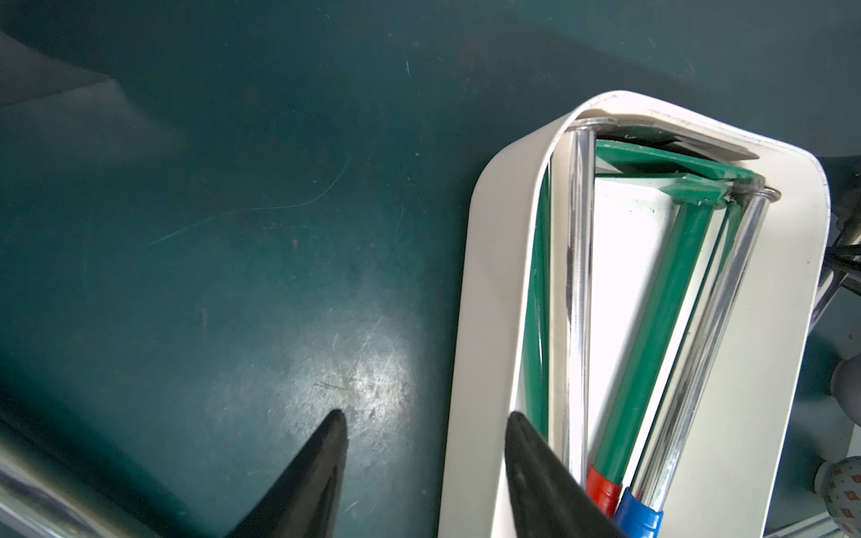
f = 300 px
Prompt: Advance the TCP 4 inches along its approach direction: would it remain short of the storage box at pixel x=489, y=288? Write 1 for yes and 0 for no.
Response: 0

